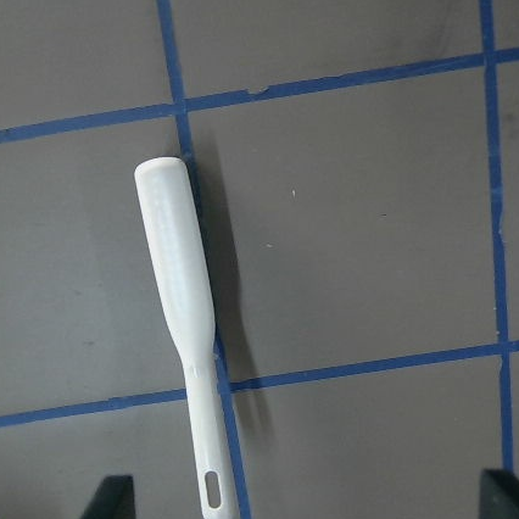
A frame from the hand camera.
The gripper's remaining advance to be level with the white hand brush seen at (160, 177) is 252 millimetres.
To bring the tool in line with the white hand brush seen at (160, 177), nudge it left.
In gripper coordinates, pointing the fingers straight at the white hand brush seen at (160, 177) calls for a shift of 85 millimetres to the left and 109 millimetres up.
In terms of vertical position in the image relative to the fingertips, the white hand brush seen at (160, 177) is further up.
